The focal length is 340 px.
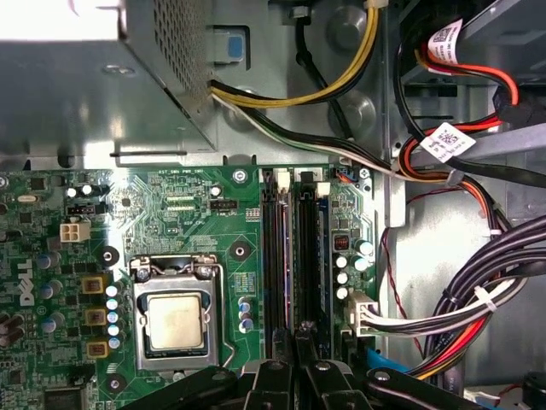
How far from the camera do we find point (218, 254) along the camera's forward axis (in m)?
0.196

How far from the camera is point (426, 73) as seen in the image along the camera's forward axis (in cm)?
18.3

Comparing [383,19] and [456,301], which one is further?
[383,19]

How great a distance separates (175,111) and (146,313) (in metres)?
0.133

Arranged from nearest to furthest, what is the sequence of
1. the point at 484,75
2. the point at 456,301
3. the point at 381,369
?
1. the point at 381,369
2. the point at 484,75
3. the point at 456,301

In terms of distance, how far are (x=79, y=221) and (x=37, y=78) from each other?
13.5cm

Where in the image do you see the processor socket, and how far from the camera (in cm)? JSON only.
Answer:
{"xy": [175, 321], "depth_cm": 19.1}

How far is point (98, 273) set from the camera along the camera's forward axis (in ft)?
0.624

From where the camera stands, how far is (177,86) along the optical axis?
0.092 meters

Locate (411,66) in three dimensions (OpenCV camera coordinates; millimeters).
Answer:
(77, -79, 185)

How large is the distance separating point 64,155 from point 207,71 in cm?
9.9

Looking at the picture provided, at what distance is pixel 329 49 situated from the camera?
0.677 ft

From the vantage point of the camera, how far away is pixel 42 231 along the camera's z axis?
0.189 metres

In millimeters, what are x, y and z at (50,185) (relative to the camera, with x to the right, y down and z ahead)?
(-124, -13, 188)

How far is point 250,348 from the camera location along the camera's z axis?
0.200 metres

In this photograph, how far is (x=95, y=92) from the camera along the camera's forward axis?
7.8 centimetres

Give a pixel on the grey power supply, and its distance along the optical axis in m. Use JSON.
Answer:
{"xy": [85, 85], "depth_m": 0.073}

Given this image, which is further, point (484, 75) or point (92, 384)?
point (92, 384)

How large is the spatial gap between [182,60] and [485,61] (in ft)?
0.498
